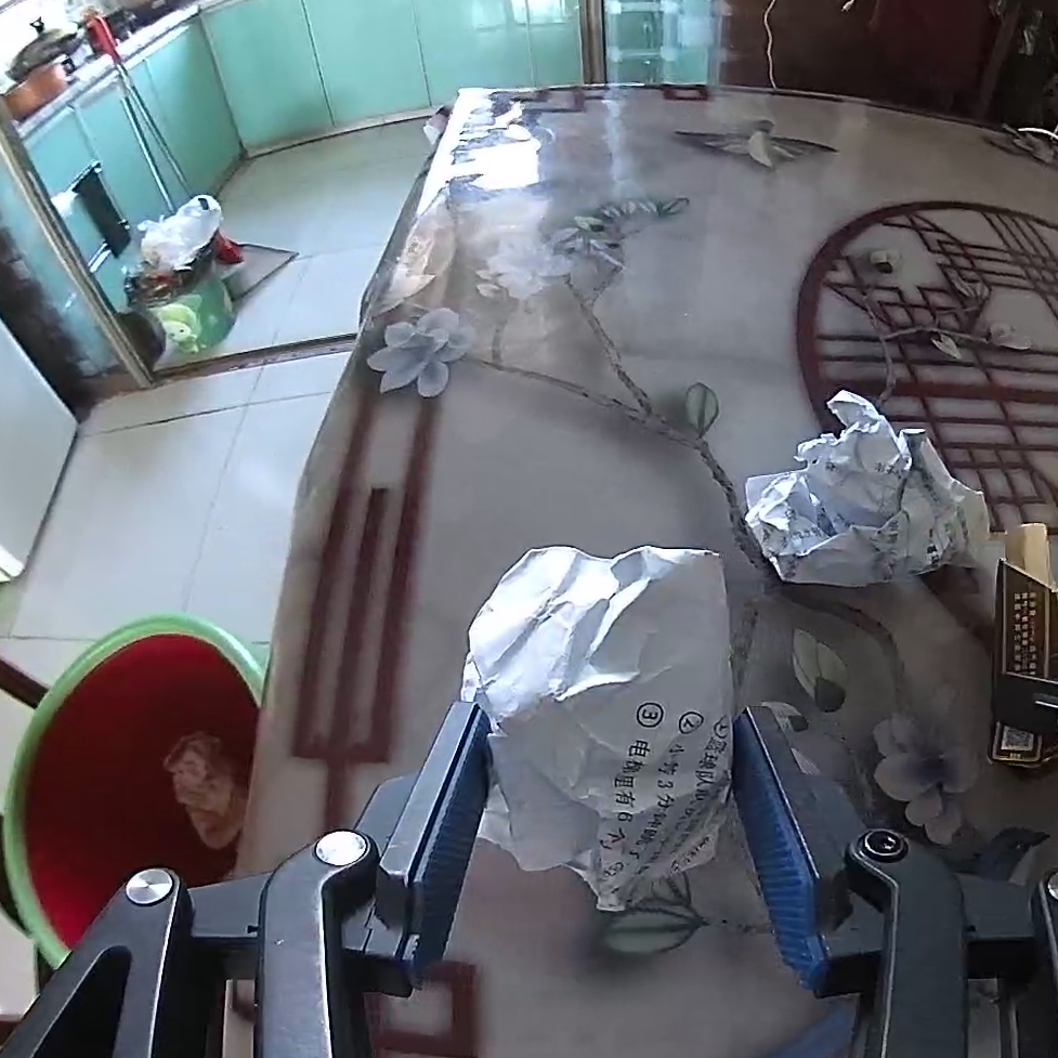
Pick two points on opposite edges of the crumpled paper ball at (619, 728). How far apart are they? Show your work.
Actual span ≈ 4.0 cm
Endpoints: (493, 728), (730, 728)
Apparent span = 730 - 493 = 237 px
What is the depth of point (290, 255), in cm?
166.7
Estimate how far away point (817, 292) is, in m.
0.349
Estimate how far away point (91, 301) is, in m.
1.179
